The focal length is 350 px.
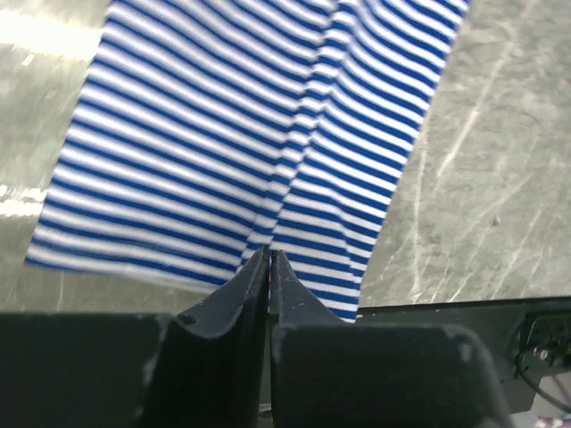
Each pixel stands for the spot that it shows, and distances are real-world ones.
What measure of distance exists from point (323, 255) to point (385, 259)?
2.46 inches

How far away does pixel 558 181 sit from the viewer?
0.316 m

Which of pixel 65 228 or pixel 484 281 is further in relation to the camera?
pixel 484 281

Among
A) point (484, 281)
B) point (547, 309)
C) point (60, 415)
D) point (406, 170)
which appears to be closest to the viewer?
point (60, 415)

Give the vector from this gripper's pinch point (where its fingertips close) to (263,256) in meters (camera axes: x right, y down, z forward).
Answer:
(-0.002, -0.002, -0.015)

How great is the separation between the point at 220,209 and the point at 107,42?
0.100 meters

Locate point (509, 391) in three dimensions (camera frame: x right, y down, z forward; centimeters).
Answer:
(23.0, 17.9, 35.3)

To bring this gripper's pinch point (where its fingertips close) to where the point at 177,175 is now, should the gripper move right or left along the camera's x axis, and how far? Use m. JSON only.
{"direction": "left", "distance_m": 0.052}

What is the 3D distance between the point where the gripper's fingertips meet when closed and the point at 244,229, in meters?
0.063

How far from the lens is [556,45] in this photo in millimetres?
278

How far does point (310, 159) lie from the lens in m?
0.209

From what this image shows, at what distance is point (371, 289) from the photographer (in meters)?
0.260

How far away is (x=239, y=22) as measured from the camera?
0.185m

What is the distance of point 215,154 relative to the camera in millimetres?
195

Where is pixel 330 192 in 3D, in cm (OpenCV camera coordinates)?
(2.9, -1.5, 21.9)

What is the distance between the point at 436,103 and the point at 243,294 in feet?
0.715

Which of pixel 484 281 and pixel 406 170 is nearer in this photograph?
pixel 406 170

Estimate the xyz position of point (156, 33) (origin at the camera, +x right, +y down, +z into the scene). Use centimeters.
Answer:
(-6.3, -9.1, 17.2)

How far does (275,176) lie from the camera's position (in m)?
0.206

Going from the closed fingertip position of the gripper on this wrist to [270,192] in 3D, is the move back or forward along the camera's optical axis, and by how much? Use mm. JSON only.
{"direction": "forward", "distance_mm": 57}

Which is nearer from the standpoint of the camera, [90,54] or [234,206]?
[90,54]

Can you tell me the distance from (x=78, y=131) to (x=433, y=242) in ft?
0.817

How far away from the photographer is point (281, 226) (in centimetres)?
21.1

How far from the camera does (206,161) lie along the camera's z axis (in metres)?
0.194

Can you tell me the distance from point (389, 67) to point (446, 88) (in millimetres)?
56

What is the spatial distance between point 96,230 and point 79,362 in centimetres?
16.9

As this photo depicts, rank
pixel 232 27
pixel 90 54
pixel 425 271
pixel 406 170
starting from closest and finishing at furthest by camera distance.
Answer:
pixel 90 54, pixel 232 27, pixel 406 170, pixel 425 271
